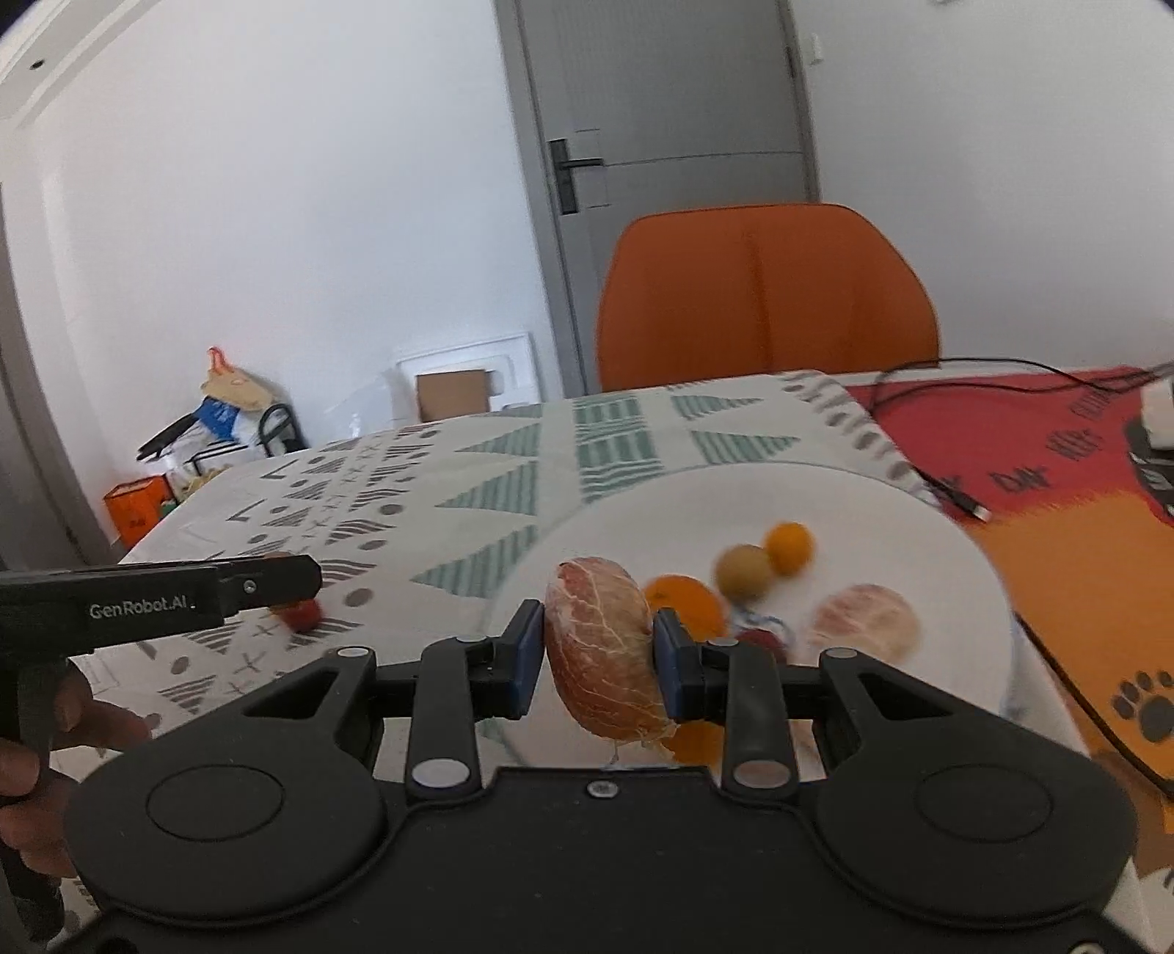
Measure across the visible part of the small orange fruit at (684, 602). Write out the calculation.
Real size ≈ 3.3 cm
Edges: (652, 581), (724, 629)
Apparent size = √((724 − 652)² + (629 − 581)²) = 87 px
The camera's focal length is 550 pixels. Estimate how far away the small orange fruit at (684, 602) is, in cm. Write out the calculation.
Distance = focal length × real size / apparent size = 550 × 3.3 / 87 = 20.9 cm
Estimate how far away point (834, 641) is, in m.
0.184
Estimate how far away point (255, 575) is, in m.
0.149
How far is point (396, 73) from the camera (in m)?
1.236
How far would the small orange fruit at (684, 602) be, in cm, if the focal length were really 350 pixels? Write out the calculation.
Distance = focal length × real size / apparent size = 350 × 3.3 / 87 = 13.3 cm
